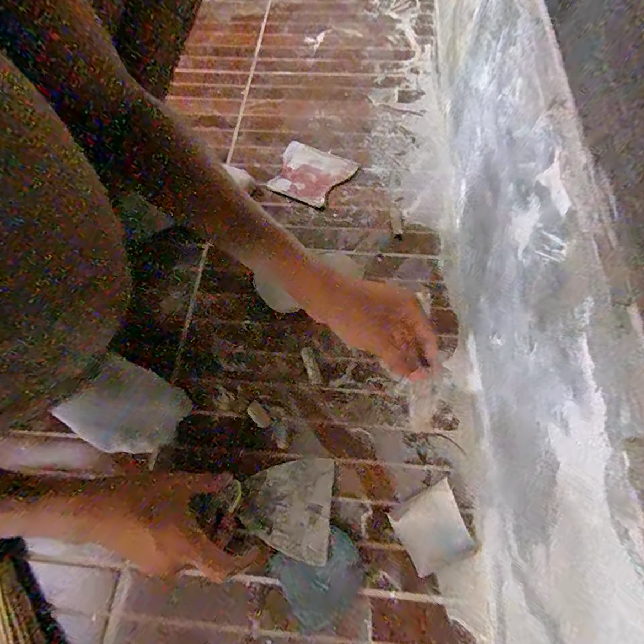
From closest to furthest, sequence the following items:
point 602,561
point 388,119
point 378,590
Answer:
point 602,561 < point 378,590 < point 388,119

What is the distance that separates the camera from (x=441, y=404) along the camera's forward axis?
438 mm

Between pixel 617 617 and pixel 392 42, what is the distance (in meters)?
0.860

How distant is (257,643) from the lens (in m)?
0.355

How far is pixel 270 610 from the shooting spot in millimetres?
364

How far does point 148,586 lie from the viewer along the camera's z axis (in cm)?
37.4

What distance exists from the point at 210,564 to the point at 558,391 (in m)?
0.357

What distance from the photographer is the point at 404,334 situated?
479 mm

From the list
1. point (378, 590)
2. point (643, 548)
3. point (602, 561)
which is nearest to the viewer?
point (643, 548)

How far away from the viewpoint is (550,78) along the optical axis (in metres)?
0.300

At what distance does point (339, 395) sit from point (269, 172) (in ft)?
1.172

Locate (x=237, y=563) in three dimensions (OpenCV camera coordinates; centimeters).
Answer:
(-8.4, 24.1, 38.2)

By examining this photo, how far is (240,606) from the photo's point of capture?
369 millimetres

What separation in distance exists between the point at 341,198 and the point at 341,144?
0.366 feet

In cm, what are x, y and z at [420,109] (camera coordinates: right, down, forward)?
(16.4, -35.3, 63.6)

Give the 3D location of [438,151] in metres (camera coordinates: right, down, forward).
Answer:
(0.181, -0.264, 0.593)

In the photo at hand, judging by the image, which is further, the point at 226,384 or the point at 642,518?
the point at 226,384

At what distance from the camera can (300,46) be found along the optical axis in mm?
738

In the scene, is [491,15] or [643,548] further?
[491,15]

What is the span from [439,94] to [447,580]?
0.712 meters

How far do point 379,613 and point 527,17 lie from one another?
56.7cm

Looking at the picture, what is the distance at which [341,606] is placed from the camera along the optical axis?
0.363 meters

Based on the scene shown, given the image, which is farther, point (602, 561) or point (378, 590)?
point (378, 590)
